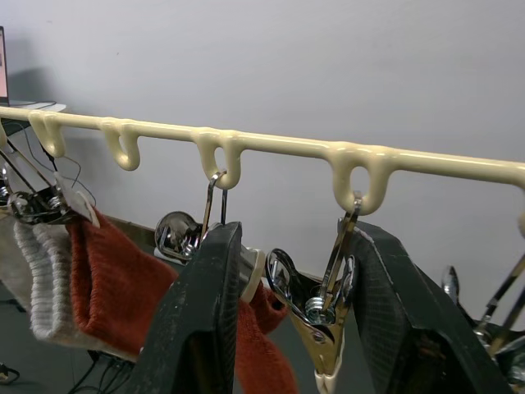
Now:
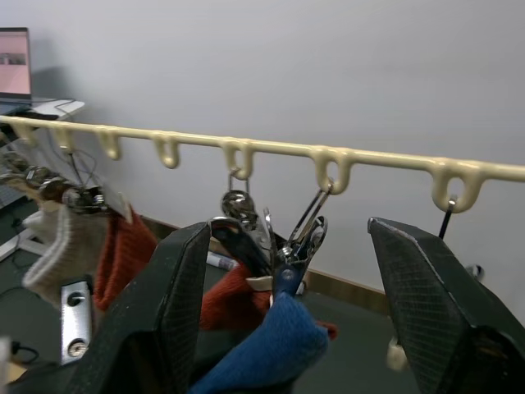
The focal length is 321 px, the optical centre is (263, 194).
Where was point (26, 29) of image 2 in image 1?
[2, 29]
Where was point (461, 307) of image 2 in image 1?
on the gripper
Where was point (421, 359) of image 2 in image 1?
on the gripper
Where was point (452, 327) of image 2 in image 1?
on the gripper
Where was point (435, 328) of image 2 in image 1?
on the gripper
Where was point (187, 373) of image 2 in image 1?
on the gripper
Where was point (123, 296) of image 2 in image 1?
on the gripper
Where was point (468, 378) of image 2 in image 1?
on the gripper
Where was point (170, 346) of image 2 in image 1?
on the gripper
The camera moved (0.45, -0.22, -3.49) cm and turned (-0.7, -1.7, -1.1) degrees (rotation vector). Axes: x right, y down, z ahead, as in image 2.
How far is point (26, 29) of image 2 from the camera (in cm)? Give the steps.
In image 1: (2, 29)
Lens distortion: small
Corrected for the turn = (2, 29) rotated by (0.7, 1.7, 1.1) degrees = (19, 23)
Disparity in x = 19 - 26 = -7 px, too small to triangulate
Depth by eye: about 93.5 cm
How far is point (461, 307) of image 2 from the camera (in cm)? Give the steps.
In image 1: it moves with the camera, so can't triangulate
Depth by eye: about 6.2 cm
